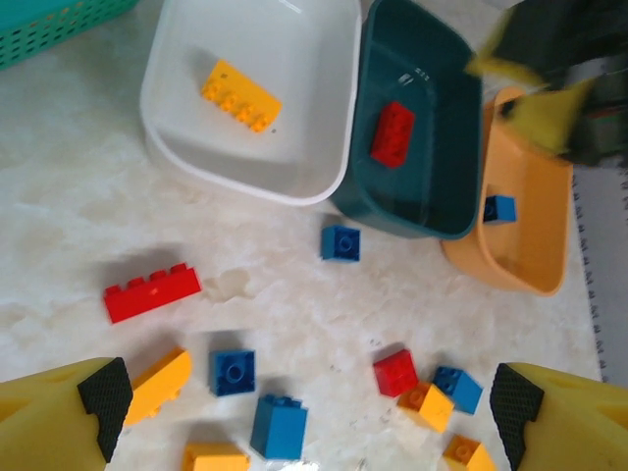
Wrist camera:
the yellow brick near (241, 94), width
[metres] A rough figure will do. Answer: 0.04 m.
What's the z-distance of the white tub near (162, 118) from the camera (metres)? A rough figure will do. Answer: 0.32 m.
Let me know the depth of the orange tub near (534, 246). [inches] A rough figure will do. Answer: 20 in.
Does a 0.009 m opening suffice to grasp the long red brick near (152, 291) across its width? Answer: No.
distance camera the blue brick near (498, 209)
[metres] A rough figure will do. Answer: 0.47 m.
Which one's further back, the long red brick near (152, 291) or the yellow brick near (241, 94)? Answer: The yellow brick.
